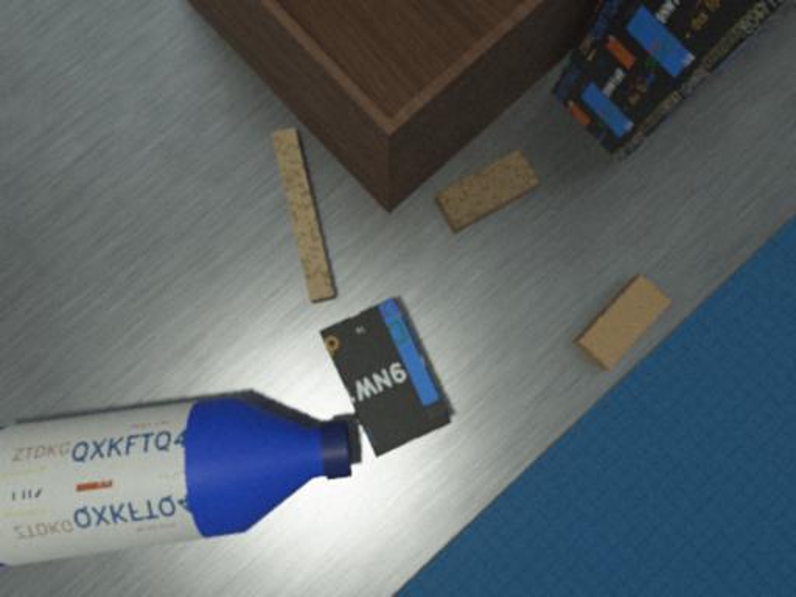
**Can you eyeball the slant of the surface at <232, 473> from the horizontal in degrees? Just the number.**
29

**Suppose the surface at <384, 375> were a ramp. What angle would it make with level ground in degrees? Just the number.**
0

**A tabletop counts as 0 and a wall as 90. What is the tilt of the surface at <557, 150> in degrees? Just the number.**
0

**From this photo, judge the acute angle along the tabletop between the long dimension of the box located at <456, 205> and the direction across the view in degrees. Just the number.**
30

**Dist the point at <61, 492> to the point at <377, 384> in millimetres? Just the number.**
160

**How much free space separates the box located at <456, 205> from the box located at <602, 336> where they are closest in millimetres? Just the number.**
79

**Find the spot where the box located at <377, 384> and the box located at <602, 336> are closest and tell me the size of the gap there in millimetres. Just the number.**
86

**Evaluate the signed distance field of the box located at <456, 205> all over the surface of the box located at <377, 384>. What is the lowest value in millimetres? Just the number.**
56

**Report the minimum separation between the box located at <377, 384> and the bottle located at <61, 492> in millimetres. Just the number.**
6

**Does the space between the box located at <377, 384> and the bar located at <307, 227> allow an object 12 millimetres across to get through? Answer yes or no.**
Yes

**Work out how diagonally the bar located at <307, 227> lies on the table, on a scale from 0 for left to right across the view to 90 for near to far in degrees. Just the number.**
76

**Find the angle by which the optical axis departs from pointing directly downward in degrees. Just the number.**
8

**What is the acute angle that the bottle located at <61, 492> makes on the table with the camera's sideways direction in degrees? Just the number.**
7

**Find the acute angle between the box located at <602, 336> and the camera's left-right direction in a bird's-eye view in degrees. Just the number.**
46

